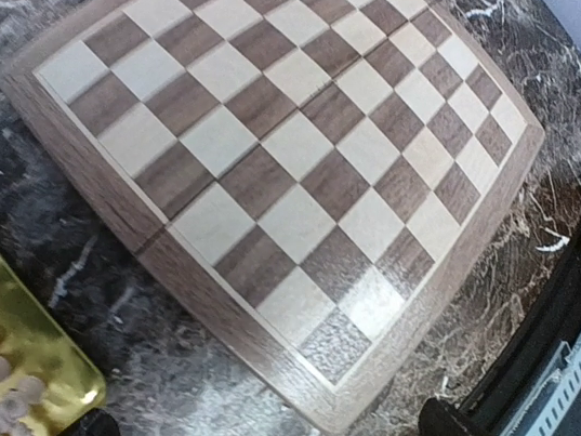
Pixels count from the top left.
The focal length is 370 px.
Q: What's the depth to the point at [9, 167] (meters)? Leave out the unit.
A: 0.175
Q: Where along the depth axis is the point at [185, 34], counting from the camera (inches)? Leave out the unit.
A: 7.5
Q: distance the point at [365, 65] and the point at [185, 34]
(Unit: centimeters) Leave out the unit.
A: 11.0
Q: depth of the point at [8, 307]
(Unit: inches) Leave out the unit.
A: 6.3
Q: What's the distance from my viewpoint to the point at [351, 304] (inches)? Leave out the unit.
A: 7.4
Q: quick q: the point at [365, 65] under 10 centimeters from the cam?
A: No
